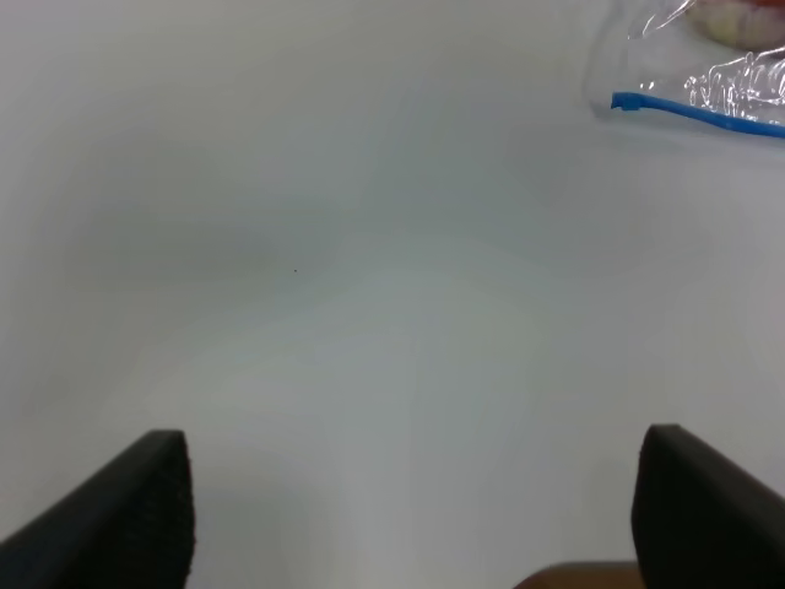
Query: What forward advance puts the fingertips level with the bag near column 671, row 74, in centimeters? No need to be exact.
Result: 41 centimeters ahead.
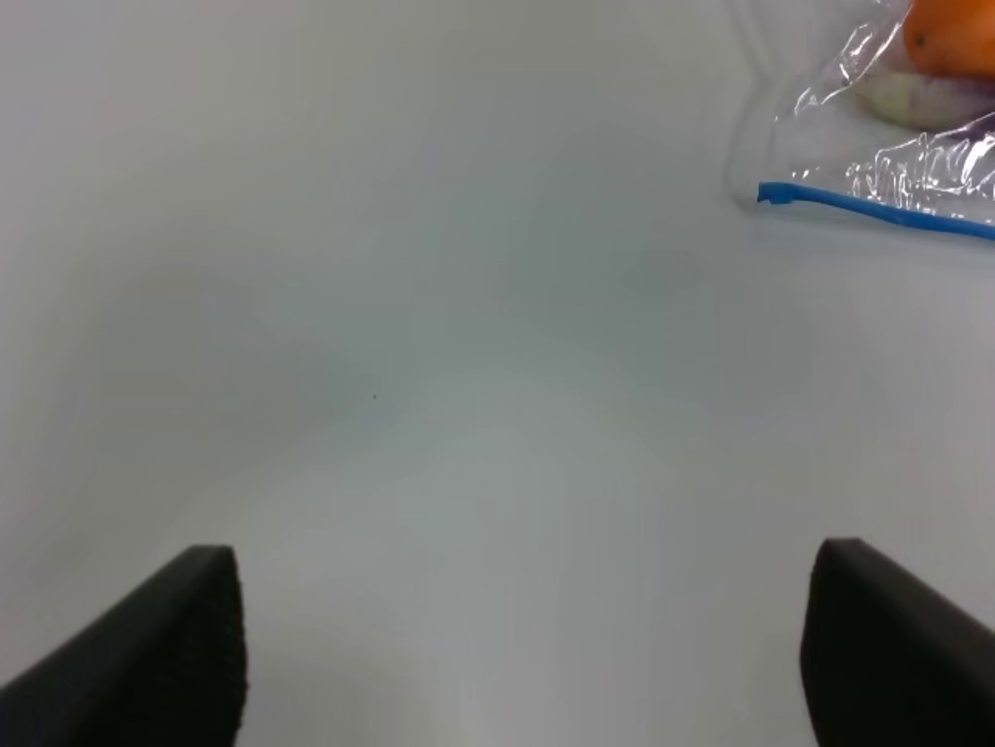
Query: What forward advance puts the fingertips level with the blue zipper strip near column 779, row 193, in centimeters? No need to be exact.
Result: 39 centimeters ahead.
